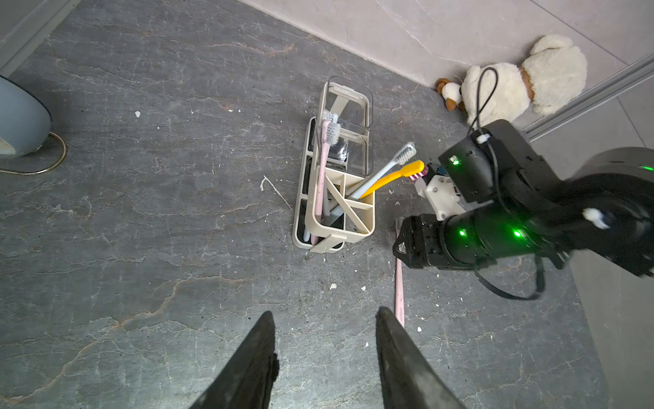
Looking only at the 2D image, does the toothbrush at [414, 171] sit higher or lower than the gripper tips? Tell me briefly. In the 2D image, the toothbrush at [414, 171] appears higher than the gripper tips.
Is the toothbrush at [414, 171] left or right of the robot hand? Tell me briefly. Easy: right.
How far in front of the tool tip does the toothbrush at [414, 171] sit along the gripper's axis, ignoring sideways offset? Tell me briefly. About 6.7 inches.
